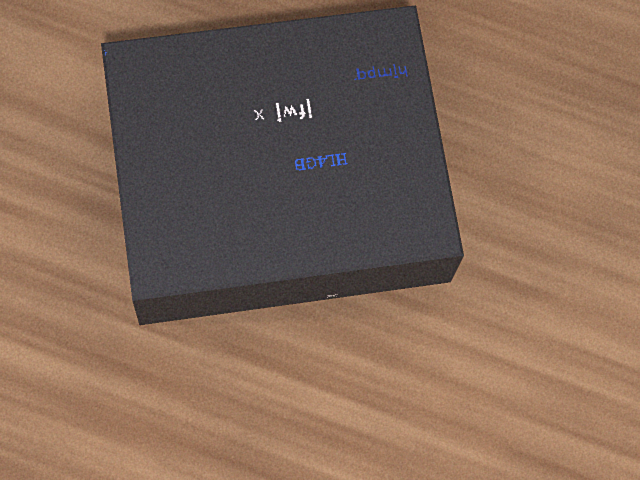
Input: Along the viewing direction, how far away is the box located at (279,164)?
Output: 382 millimetres from the camera.
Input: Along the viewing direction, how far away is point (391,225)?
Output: 378 millimetres from the camera.
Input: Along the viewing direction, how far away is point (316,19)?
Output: 395 millimetres from the camera.
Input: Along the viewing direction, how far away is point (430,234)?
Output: 378 millimetres from the camera.
